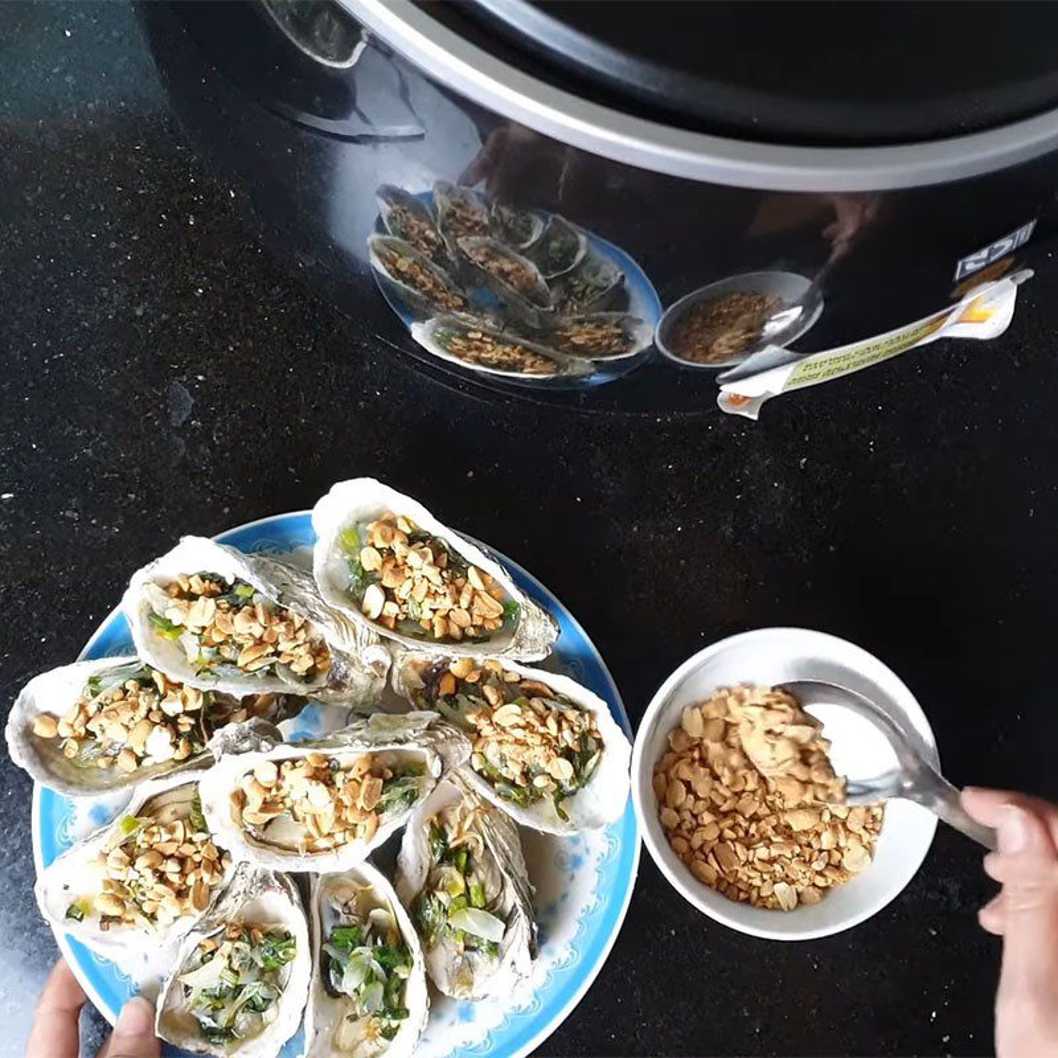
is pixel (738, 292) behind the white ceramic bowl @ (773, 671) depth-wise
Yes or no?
No
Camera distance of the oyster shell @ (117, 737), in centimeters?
Approximately 59.1cm
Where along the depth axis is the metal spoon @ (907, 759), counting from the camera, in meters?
Approximately 0.593m
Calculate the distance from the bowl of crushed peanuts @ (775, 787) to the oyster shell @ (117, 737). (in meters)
Approximately 0.242m
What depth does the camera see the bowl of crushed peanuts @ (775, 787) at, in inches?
Approximately 24.4in
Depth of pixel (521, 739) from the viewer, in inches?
Approximately 23.4in
